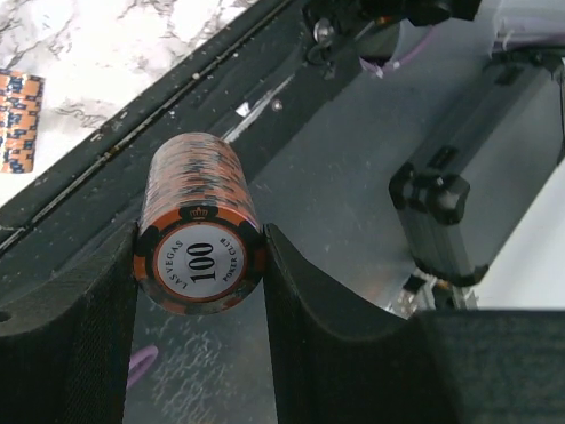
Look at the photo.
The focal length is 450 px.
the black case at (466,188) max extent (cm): 36.2
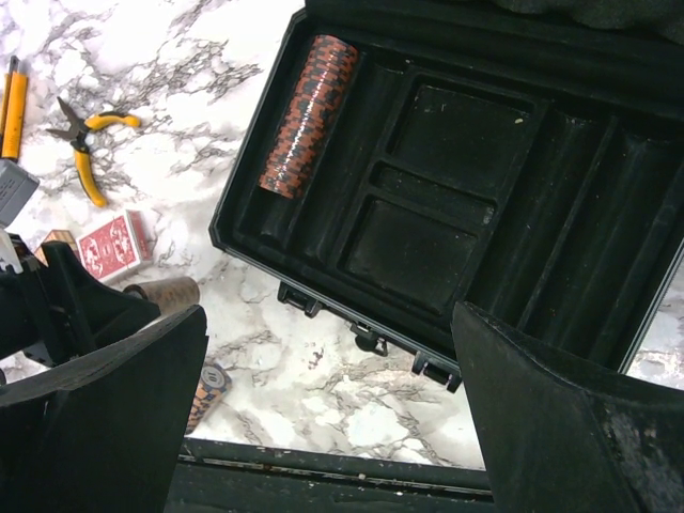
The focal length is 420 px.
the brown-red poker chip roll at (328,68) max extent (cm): 13.1
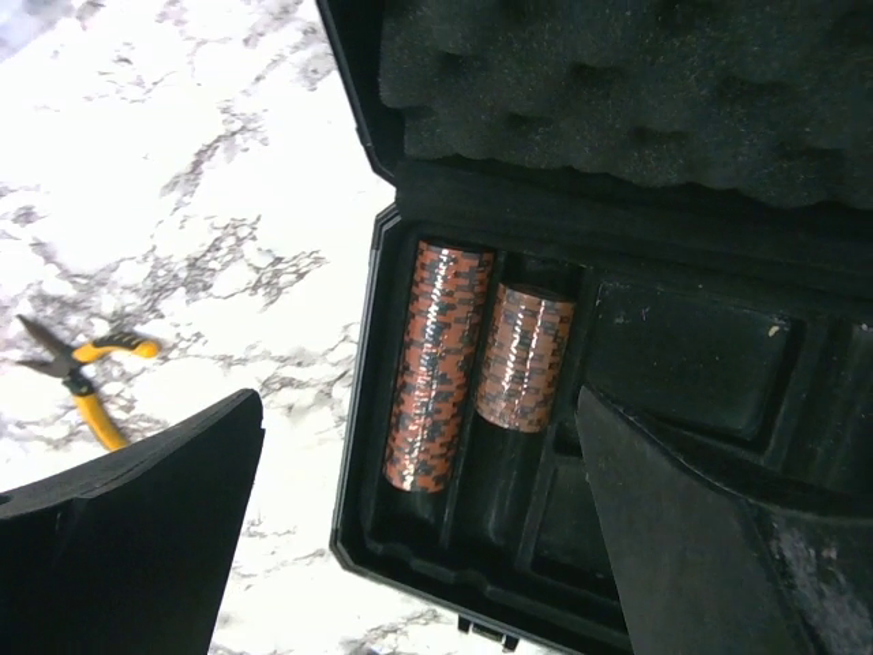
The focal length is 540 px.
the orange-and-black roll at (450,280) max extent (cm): 13.2
